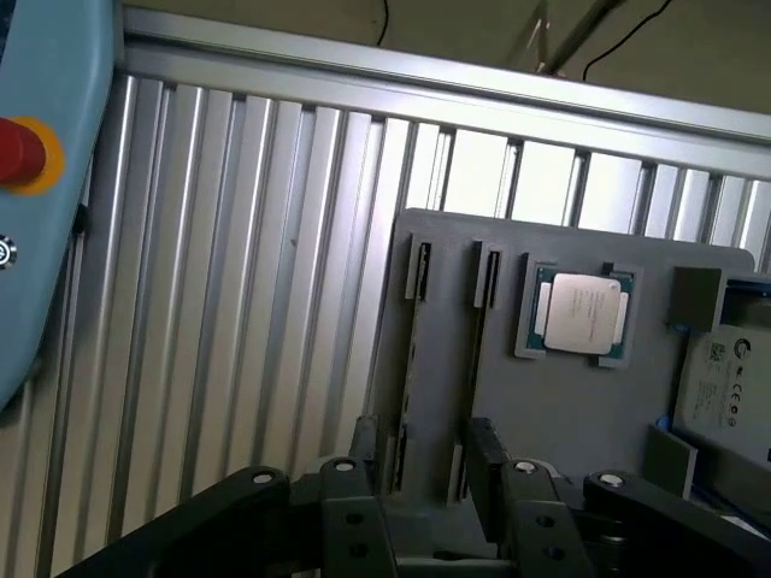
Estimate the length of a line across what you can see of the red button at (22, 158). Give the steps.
True span ≈ 2.6 cm
Endpoints: (22, 125), (22, 183)
Span in pixels = 183 - 125 = 58 px
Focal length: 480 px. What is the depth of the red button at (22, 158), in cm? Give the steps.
Distance = focal length * true span / span in pixels = 480 * 2.6 / 58 = 21.5 cm
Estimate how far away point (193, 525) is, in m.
0.08
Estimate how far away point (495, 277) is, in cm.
24.8
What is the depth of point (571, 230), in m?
0.27
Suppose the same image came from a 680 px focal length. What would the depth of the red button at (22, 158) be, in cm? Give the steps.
Distance = focal length * true span / span in pixels = 680 * 2.6 / 58 = 30.5 cm
